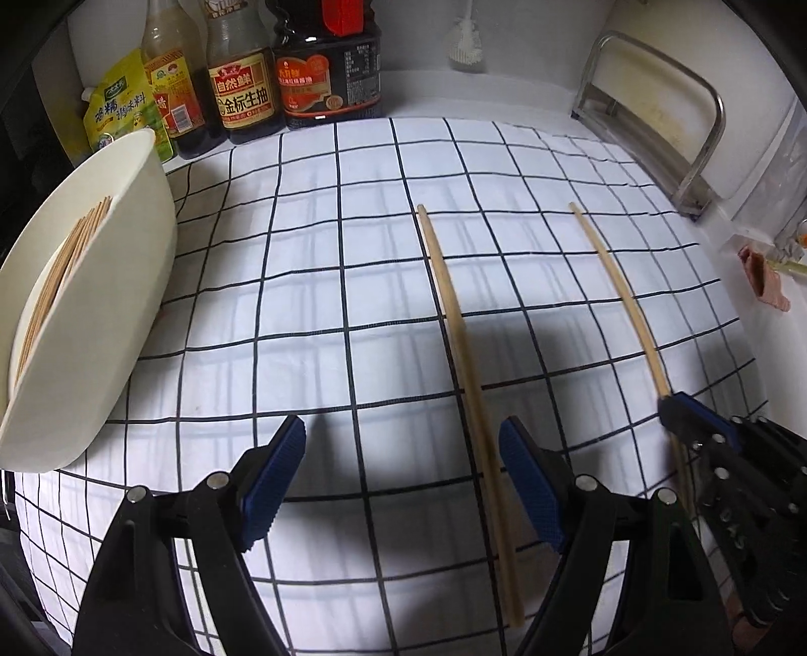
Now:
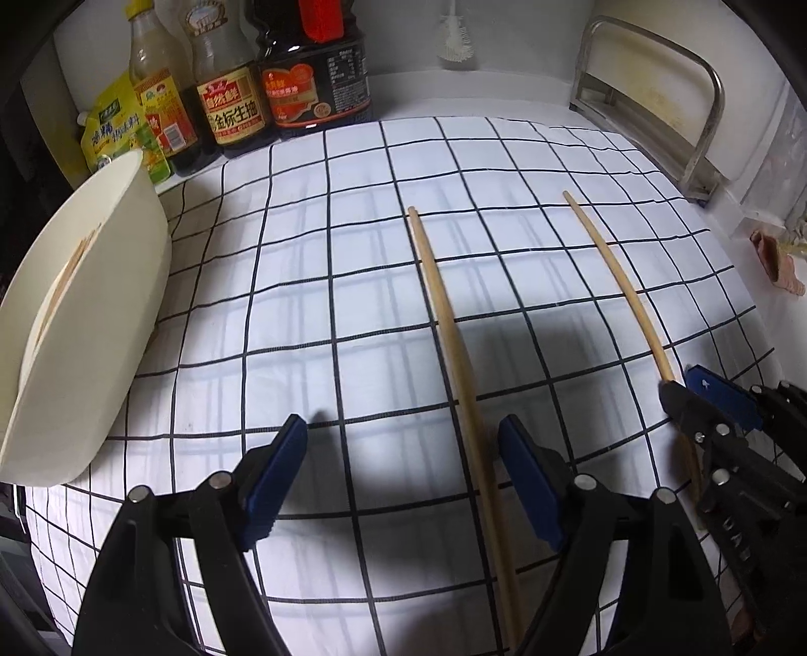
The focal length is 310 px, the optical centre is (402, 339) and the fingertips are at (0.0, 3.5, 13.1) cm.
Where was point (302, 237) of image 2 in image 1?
[313, 226]
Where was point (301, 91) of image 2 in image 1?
[315, 82]
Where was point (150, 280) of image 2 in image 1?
[158, 261]
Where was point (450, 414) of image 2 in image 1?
[456, 401]
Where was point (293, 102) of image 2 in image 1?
[305, 92]
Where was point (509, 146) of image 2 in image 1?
[514, 151]
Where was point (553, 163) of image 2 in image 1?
[555, 171]
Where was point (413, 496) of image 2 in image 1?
[421, 479]
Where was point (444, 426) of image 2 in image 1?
[451, 412]
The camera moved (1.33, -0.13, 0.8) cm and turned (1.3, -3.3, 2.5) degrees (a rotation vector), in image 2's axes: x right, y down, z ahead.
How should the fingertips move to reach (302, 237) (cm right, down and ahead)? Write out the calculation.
Same point in image 1: (313, 226)
Lens distortion: small
With the camera's turn undone = (313, 226) rotated by (-1.3, 3.3, -2.5) degrees = (328, 239)
Shift in x = 328 - 302 = 26 px
Pixels from centre = 328 - 402 = -74 px
Depth = (focal length * move right - pixels from centre * move ahead) / shift = (310 * 1.33 - (-74) * 0.8) / 26 = (412.3 - (-59.2)) / 26 = 471.5 / 26 = 18.1 cm
Right of the camera ~ -6.3 cm
Down from the camera ~ -6.4 cm
From the fingertips = (right, down, depth) - fingertips = (-6.3, -6.4, 18.1) - (0.0, 3.5, 13.1) = (-6.3, -9.9, 5.0) cm
Between the fingers? no
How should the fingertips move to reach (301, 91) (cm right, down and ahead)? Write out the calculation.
Same point in image 1: (315, 82)
Lens distortion: significant, but it mostly cancels in the depth
With the camera's turn undone = (315, 82) rotated by (-1.3, 3.3, -2.5) degrees = (325, 101)
Shift in x = 325 - 301 = 24 px
Pixels from centre = 325 - 402 = -77 px
Depth = (focal length * move right - pixels from centre * move ahead) / shift = (310 * 1.33 - (-77) * 0.8) / 24 = (412.3 - (-61.6)) / 24 = 473.9 / 24 = 19.7 cm
Right of the camera ~ -9.0 cm
Down from the camera ~ -21.8 cm
From the fingertips = (right, down, depth) - fingertips = (-9.0, -21.8, 19.7) - (0.0, 3.5, 13.1) = (-9.0, -25.3, 6.6) cm
Between the fingers? no
